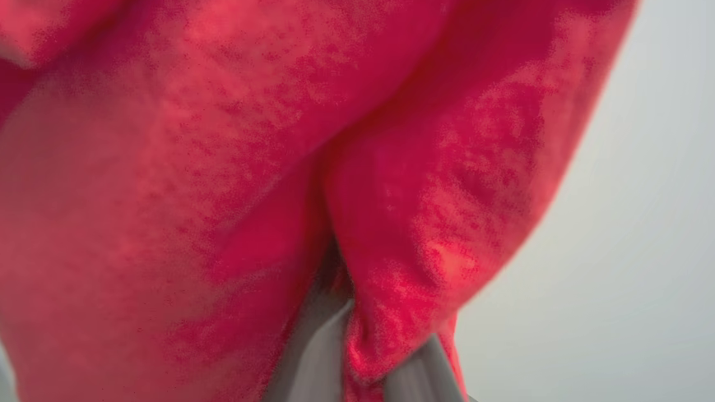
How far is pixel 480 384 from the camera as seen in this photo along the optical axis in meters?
0.683

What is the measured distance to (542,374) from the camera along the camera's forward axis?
24.35 inches

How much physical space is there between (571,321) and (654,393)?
143 millimetres

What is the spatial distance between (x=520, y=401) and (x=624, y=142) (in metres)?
0.436

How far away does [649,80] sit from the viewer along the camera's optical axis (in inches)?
18.70

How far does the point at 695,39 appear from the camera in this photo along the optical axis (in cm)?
44.2

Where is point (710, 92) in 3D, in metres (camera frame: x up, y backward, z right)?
(0.119, -0.446, 0.386)

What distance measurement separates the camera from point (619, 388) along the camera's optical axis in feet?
1.835

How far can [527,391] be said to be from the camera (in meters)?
0.638

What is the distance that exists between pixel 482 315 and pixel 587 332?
0.154 meters

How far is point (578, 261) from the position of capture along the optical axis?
1.844 feet

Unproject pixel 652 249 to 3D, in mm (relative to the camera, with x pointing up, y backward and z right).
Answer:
(-62, -510, 377)

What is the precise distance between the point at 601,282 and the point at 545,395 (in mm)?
214

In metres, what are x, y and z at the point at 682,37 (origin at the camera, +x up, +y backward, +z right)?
(0.178, -0.448, 0.353)

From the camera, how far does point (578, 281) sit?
1.859 feet

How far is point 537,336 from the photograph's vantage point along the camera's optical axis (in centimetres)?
61.4

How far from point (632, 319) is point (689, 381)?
107mm

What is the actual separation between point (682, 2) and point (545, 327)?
44.2 centimetres
